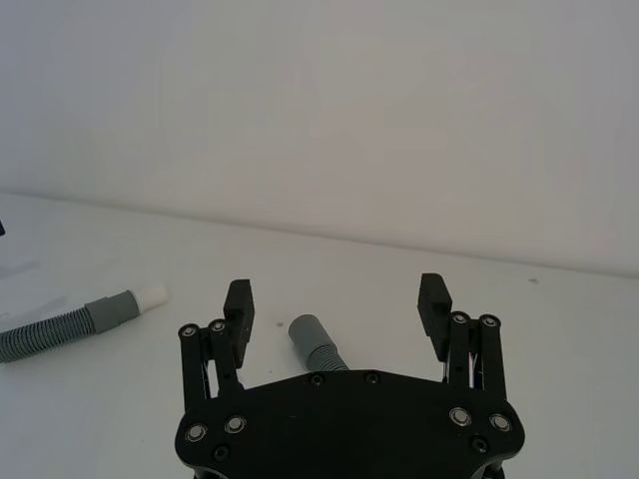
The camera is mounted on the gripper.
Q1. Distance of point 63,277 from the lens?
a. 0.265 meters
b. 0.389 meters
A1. b

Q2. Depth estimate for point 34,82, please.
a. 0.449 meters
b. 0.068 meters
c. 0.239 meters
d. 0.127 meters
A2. a

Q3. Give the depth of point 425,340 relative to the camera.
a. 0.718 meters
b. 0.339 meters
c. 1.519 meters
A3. b

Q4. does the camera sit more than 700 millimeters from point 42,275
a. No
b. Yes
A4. a

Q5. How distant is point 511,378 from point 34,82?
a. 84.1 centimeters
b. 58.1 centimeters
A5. b

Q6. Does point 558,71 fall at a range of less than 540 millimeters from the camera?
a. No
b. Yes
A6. b

